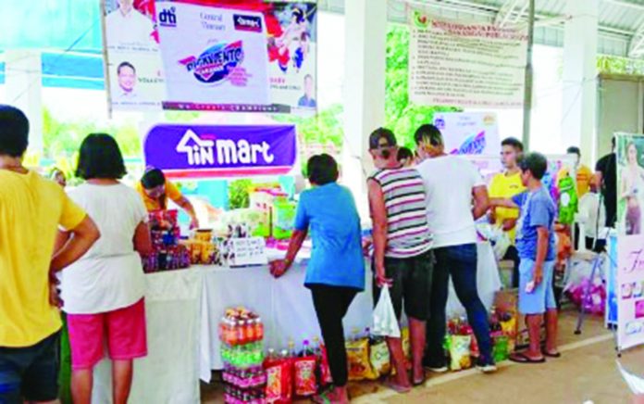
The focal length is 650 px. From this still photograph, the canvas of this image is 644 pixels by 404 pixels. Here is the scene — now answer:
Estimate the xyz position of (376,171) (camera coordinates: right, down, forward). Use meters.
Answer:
(0.29, -0.16, 3.49)

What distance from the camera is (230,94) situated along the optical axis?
14.0 ft

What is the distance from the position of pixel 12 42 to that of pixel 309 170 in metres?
1.80

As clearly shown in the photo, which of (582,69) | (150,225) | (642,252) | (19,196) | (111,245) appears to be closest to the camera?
(19,196)

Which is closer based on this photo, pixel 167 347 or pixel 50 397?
pixel 50 397

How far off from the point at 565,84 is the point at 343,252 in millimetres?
5640

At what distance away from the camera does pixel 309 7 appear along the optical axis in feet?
14.9

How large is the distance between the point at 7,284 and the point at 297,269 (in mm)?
1862

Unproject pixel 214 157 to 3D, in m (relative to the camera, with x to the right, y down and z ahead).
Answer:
(-0.72, -0.29, 4.35)

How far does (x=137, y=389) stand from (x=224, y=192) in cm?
272

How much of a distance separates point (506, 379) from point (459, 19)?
10.4 ft

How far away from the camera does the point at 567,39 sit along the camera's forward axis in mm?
7875

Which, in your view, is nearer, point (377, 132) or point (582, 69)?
point (377, 132)

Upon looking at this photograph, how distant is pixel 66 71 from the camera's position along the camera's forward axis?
693 centimetres

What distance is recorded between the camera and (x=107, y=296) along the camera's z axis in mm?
2689

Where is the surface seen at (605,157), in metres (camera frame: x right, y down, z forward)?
(2.50, -0.39, 5.73)

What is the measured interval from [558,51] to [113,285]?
40.0 feet

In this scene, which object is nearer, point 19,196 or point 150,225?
point 19,196

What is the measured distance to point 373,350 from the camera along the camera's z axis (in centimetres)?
374

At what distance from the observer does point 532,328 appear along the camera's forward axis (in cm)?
411

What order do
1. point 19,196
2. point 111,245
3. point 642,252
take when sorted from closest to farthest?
point 19,196 → point 111,245 → point 642,252

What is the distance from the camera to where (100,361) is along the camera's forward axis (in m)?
2.97

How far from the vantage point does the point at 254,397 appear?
10.7 ft
